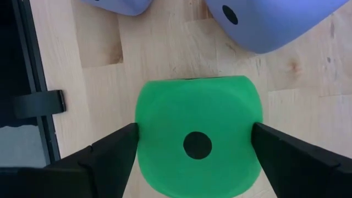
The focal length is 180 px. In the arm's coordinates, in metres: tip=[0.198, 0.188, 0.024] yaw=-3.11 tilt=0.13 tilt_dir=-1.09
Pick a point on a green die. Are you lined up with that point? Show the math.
Green die: at (198, 135)
Where the gripper would land: (194, 131)
Error right in the image ≈ 0.002 m
Error up in the image ≈ 0.000 m
Image right, in the arm's axes = (cos(yaw), sin(yaw)) = (cos(-3.11), sin(-3.11)) = (-1.000, -0.032)
Image up, in the arm's axes = (-sin(yaw), cos(yaw)) = (0.032, -1.000)
Move = error right * image right + error up * image up = 0.002 * (-1.000, -0.032) + 0.000 * (0.032, -1.000) = (-0.002, 0.000) m
New position = tip + move = (0.198, 0.188) + (-0.002, 0.000) = (0.196, 0.188) m
Distance to move = sqrt((-0.002)^2 + 0.000^2) = 0.002 m
Lined up (within 0.02 m)? 0.002 < 0.02, so yes
